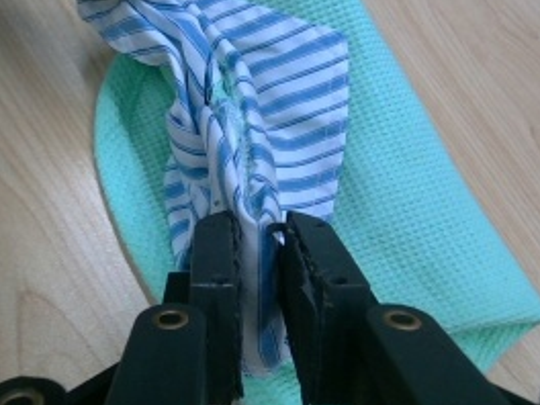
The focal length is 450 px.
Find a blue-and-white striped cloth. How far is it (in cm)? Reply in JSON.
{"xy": [289, 95], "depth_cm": 15.1}
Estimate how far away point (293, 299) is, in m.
0.086
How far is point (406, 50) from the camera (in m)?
0.210
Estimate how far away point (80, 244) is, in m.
0.140
